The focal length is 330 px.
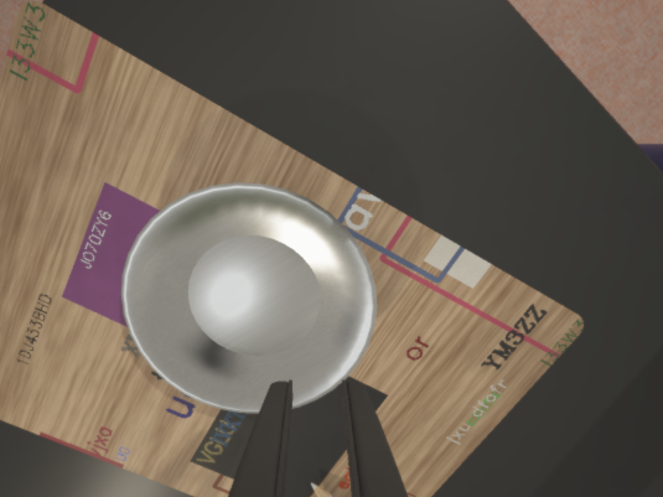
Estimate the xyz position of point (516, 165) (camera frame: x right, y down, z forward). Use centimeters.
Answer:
(10.4, -4.7, 19.6)

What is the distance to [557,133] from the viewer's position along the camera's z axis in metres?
0.191

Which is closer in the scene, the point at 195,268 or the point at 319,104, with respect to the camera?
the point at 319,104

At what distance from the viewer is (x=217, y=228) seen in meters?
0.189

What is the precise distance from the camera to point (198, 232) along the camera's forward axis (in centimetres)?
18.7

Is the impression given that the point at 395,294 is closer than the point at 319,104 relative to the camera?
No

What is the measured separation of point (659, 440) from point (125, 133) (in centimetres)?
42.0

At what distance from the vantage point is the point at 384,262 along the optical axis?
0.209 meters

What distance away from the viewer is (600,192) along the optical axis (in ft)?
0.666

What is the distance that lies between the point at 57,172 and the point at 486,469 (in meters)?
0.358

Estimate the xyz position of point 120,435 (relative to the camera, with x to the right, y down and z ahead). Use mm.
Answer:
(-157, 139, 241)

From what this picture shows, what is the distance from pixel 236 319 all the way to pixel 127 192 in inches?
3.93

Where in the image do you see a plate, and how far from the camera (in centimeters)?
(248, 296), 20.8 centimeters

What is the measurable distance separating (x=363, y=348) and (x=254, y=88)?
0.161 meters

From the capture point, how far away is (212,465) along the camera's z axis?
25.4 cm

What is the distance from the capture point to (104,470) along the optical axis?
0.251 meters

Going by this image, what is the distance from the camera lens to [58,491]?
256 millimetres
